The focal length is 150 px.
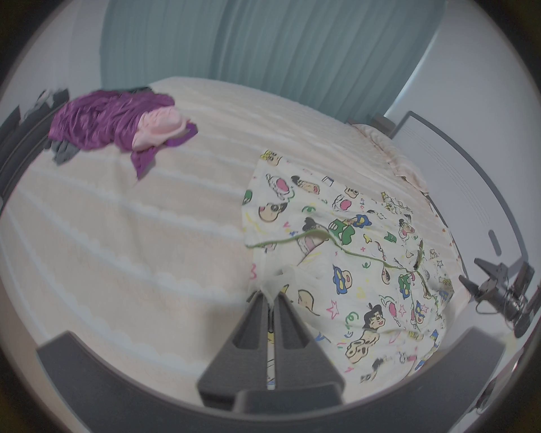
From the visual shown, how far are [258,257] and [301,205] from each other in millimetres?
107

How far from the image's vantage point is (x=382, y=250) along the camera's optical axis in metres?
0.230

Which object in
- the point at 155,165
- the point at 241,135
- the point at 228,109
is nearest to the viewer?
the point at 155,165

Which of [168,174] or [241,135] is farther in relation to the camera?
[241,135]

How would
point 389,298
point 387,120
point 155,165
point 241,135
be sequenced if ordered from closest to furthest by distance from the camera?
point 389,298, point 155,165, point 241,135, point 387,120

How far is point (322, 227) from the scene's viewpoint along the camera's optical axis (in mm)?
201

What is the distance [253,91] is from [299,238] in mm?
1035

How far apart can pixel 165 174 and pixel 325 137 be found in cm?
57.1

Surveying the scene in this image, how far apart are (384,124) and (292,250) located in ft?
5.610

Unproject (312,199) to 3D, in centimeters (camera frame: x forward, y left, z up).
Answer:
(26.0, -7.9, 3.1)

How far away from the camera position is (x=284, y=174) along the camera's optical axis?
0.284 metres

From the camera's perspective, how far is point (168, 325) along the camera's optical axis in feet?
0.338

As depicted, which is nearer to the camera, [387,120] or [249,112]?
[249,112]

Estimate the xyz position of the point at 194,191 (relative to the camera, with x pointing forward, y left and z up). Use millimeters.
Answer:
(204, 113, 37)

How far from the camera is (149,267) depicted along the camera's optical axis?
0.128 m

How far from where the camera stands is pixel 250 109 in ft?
1.592

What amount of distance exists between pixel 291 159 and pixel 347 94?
1.474 metres

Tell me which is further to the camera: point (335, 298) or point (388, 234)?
point (388, 234)

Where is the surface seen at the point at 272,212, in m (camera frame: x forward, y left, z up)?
(0.204, -0.004, 0.006)

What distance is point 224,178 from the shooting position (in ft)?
0.776

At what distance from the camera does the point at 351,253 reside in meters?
0.214

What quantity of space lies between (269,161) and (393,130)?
153.3 cm

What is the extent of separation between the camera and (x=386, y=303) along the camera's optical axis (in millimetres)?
173
